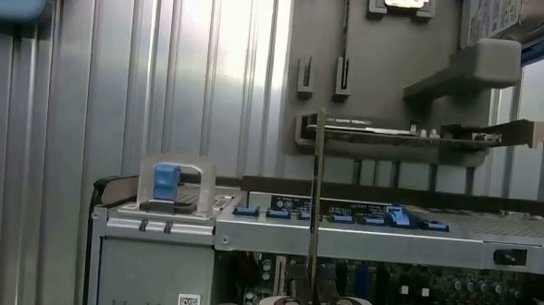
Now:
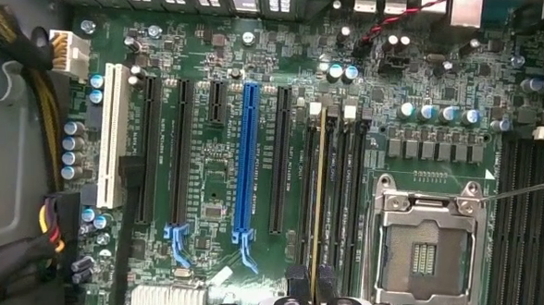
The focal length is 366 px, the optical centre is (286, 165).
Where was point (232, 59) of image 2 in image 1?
hidden
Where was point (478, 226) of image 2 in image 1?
out of view
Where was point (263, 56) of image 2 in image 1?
hidden
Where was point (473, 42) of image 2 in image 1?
hidden
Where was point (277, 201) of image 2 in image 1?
out of view
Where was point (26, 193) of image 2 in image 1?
out of view
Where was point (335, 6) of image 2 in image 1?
hidden
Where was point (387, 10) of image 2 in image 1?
hidden
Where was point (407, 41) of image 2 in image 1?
hidden
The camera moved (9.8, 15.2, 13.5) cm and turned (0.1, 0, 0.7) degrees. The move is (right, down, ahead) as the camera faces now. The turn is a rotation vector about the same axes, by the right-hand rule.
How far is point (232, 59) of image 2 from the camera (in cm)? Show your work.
Match in image 1: hidden, so can't triangulate
Estimated depth ≈ 22.9 cm
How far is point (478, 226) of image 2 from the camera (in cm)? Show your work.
Match in image 1: out of view, so can't triangulate
Estimated depth ≈ 23.1 cm
